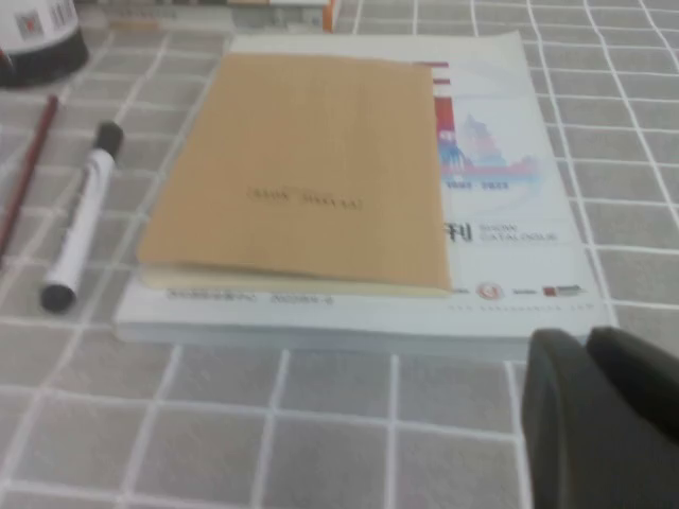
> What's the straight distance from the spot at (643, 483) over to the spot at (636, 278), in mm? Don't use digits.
Two hundred seventy-four millimetres.
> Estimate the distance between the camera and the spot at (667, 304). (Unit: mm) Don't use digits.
Three hundred one millimetres.
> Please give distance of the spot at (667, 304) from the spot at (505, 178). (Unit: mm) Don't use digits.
One hundred eighteen millimetres.
